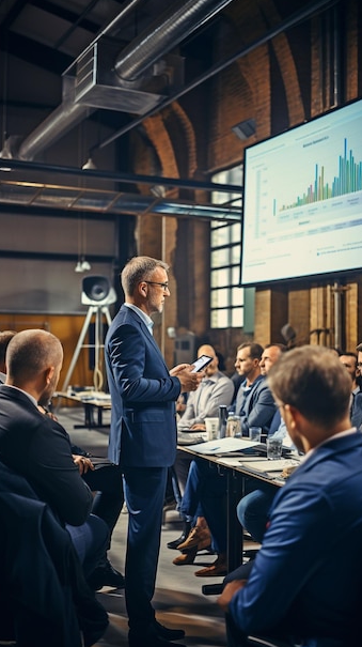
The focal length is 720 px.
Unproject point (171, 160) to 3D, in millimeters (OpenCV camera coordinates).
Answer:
(-160, -2704, 11900)

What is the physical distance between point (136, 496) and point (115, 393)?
0.44m

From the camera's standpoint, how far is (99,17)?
1019 centimetres

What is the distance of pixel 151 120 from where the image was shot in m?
12.1

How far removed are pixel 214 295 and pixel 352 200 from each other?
23.4 feet

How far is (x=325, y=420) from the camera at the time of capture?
5.13 ft

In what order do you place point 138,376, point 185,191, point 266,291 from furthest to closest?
1. point 185,191
2. point 266,291
3. point 138,376

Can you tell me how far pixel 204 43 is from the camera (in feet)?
36.4

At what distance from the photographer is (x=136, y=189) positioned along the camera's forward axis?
13821 millimetres

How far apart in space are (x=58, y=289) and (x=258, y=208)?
912cm

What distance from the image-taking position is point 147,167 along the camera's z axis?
13.0 metres

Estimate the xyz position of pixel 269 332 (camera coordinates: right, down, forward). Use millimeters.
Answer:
(1098, 106, 8862)

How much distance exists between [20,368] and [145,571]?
1135 mm

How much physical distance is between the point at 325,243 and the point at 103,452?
14.6 feet

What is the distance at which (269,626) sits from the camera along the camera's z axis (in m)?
1.53

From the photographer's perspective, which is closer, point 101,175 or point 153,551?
point 153,551

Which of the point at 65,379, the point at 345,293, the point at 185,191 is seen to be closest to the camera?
the point at 345,293

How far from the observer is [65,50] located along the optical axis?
479 inches

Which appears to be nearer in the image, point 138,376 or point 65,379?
point 138,376

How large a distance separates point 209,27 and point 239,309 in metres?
4.22

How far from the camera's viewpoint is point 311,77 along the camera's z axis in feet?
27.4

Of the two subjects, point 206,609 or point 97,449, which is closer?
point 206,609

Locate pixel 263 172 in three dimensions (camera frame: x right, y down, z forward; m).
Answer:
(0.62, -1.13, 5.38)
